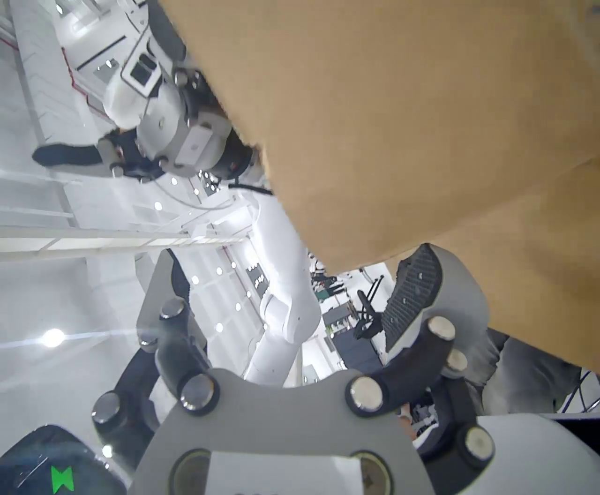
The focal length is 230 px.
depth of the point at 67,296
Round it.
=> Approximately 3.4 m.
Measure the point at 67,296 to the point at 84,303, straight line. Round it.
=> I get 0.3 m.
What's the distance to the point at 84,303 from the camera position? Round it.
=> It's 3.6 m away.
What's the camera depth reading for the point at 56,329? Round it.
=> 3.1 m, roughly.
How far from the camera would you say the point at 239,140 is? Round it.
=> I'd estimate 0.2 m.
